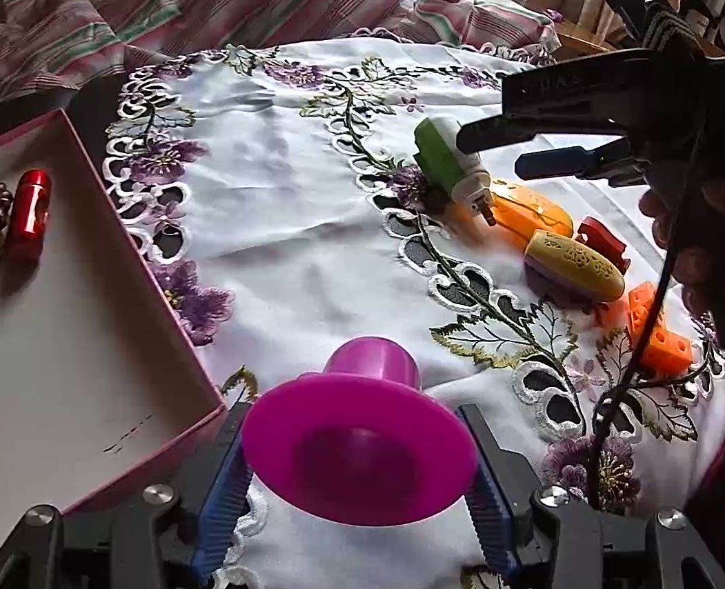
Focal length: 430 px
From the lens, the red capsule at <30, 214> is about nineteen centimetres away.
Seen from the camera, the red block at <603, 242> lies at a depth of twenty-six centimetres.
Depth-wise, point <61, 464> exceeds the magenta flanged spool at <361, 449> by four centimetres.
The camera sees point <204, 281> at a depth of twenty-one centimetres.
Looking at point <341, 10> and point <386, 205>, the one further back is point <341, 10>.
